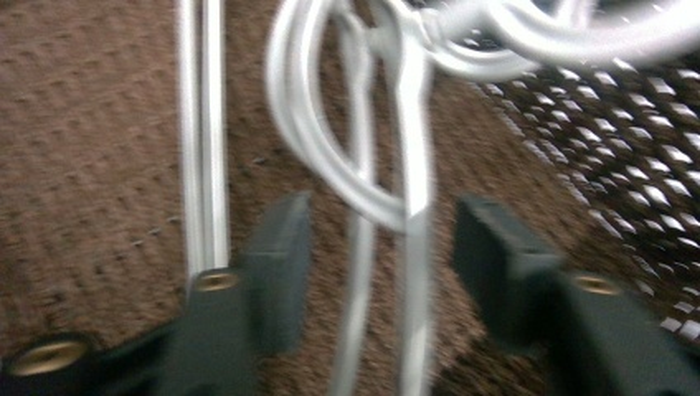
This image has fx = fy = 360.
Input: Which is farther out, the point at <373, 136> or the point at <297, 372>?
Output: The point at <373, 136> sits farther back.
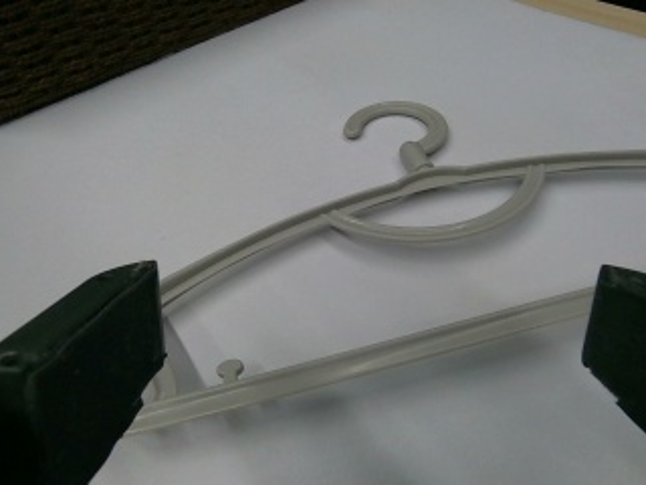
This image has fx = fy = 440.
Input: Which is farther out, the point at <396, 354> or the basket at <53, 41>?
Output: The basket at <53, 41> sits farther back.
